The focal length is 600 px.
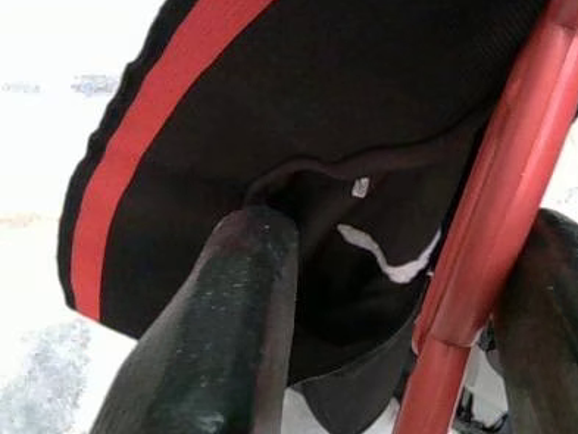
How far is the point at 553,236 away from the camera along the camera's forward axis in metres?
0.077

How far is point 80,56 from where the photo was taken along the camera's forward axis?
3.085 feet

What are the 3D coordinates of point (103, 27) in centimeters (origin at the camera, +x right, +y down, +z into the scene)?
(-28.8, -29.8, 96.7)

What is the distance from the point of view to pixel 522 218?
0.078 m

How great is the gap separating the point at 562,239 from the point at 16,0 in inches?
41.59

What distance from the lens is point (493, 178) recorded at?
0.078 meters

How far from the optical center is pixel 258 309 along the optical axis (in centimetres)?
6.6

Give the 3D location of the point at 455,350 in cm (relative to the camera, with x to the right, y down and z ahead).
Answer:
(2.7, 2.1, 9.5)

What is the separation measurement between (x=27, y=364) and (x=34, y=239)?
16.1 centimetres

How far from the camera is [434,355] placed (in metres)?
0.096

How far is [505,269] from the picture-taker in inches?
3.18

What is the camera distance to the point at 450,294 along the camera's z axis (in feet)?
0.287

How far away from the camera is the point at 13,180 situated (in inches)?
33.42

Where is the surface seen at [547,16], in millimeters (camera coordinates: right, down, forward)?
(33, -25, 72)

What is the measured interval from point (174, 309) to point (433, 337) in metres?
0.046
